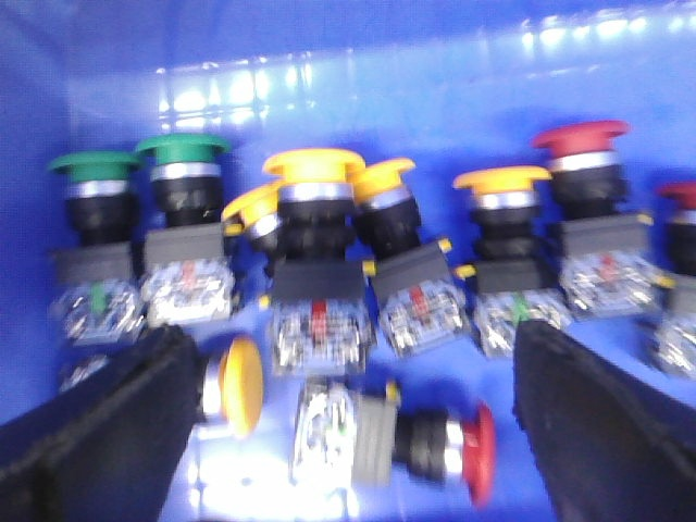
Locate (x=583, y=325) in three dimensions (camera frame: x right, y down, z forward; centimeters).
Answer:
(10.2, 3.8, 23.5)

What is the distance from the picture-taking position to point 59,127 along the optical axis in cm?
23.8

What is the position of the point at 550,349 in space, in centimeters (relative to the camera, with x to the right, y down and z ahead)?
(3.4, 1.9, 9.2)

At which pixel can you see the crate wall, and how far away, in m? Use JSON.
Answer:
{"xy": [359, 64], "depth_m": 0.248}

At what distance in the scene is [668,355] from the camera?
0.682 feet

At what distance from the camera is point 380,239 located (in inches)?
8.53

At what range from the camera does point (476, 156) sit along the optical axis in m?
0.244

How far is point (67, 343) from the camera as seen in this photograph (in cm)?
21.7

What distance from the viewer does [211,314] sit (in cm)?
21.4

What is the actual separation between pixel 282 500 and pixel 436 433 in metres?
0.078

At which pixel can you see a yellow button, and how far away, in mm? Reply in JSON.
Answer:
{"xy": [235, 386], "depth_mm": 207}

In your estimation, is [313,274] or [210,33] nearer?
[313,274]

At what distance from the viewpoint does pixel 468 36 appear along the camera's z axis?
246 mm

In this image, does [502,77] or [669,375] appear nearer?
[669,375]

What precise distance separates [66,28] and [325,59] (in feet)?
0.393

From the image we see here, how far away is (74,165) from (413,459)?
176 millimetres

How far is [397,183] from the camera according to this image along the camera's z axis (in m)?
0.217

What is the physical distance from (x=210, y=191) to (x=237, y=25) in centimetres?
8.6

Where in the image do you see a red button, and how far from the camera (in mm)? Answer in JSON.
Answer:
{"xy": [435, 439], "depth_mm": 209}

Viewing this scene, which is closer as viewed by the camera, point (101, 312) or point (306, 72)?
point (101, 312)
